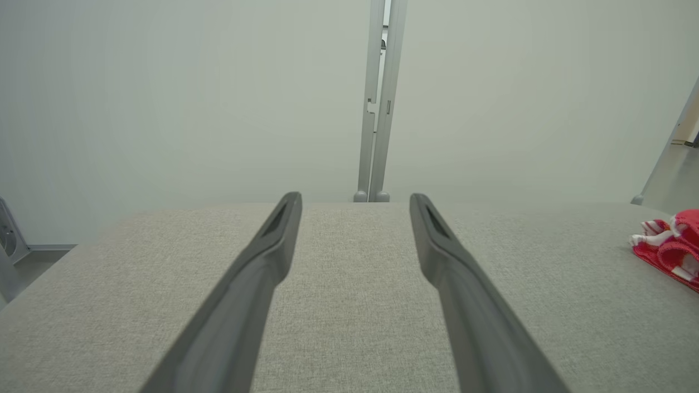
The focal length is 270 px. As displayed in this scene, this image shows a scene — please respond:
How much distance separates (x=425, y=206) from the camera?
0.10m

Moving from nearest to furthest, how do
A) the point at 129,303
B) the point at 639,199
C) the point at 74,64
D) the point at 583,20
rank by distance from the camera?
the point at 129,303
the point at 74,64
the point at 583,20
the point at 639,199

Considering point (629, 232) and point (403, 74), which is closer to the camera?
point (629, 232)

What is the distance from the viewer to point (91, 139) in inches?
25.45

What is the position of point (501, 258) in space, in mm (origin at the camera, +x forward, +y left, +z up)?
(347, -193, -79)

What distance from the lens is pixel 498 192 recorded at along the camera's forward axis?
85.9cm

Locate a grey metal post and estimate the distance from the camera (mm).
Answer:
[386, 96], 689 mm

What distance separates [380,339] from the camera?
0.24 m

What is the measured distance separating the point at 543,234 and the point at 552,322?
0.18 m

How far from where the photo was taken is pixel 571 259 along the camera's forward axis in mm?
354

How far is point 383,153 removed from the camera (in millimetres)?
760

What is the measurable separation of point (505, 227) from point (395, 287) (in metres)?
0.24

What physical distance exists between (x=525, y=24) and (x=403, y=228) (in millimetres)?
635

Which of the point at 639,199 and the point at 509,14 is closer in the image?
the point at 509,14

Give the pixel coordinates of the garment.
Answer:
[673, 248]

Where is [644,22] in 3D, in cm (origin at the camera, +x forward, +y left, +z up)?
(66.0, -78.6, 46.4)

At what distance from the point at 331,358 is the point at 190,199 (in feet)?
2.27

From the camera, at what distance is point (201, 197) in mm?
755

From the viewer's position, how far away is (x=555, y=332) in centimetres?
25.7
